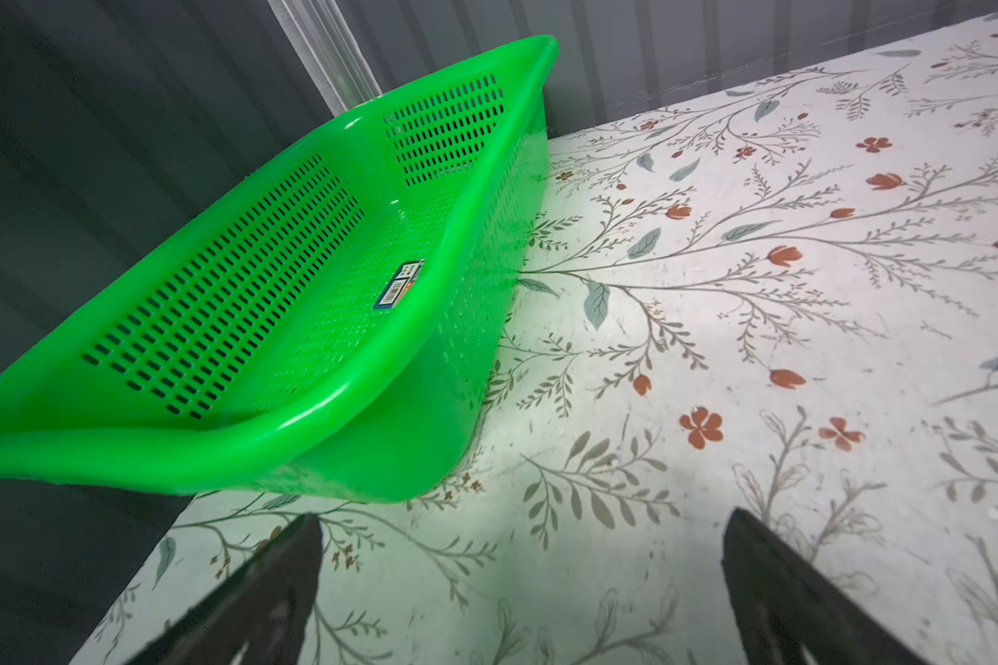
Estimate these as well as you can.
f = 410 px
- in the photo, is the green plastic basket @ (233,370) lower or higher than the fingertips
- Higher.
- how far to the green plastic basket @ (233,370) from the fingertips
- 0.291 m.
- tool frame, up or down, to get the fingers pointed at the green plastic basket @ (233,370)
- Down.
